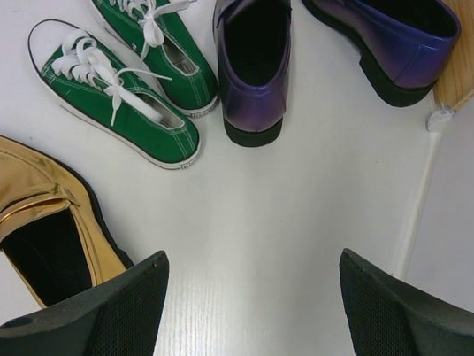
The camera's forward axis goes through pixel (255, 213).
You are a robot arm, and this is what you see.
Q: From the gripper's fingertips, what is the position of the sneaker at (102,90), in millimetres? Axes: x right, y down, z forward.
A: (-168, -155, 231)
